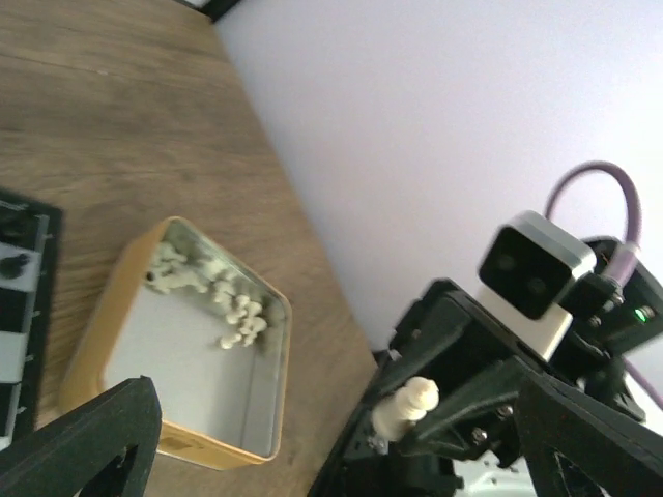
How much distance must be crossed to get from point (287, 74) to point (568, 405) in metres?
0.775

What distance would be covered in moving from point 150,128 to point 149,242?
0.658ft

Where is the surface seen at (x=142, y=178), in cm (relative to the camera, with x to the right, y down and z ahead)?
(-21.1, -8.0, 44.0)

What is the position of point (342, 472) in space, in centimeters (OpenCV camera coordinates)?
(0.8, 27.6, 50.5)

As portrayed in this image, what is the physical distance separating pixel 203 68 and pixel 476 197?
48.8cm

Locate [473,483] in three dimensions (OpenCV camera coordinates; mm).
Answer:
(148, 247, 430)

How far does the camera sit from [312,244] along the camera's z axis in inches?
28.07

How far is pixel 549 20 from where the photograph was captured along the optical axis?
0.590 metres

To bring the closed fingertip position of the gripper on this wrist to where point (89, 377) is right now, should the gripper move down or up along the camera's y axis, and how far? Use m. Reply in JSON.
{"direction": "down", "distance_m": 0.049}

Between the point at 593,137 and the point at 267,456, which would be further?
the point at 593,137

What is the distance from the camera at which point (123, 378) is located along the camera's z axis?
33.2 centimetres

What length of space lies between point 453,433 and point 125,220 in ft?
1.157

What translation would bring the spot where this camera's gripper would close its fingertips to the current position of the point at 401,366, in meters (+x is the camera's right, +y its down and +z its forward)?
(0.031, 0.020, 0.099)

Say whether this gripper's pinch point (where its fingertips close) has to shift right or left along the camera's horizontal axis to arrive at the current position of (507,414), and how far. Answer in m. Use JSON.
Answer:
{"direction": "right", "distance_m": 0.087}

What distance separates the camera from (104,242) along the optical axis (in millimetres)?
370

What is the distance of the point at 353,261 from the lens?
30.71 inches

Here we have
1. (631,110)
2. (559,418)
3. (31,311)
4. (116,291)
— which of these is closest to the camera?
(559,418)

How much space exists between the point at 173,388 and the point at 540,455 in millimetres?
353

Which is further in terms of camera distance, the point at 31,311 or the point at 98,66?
the point at 98,66

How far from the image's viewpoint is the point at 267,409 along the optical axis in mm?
403

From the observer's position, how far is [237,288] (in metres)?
0.469

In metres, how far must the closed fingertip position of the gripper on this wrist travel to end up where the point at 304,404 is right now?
0.461

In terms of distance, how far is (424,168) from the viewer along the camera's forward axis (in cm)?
70.0

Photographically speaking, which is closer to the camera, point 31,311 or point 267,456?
point 31,311

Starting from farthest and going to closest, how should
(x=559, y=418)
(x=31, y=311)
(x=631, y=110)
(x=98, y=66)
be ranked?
(x=631, y=110) > (x=98, y=66) > (x=31, y=311) > (x=559, y=418)

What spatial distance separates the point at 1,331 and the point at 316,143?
584 mm

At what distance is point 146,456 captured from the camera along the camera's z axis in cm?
8.9
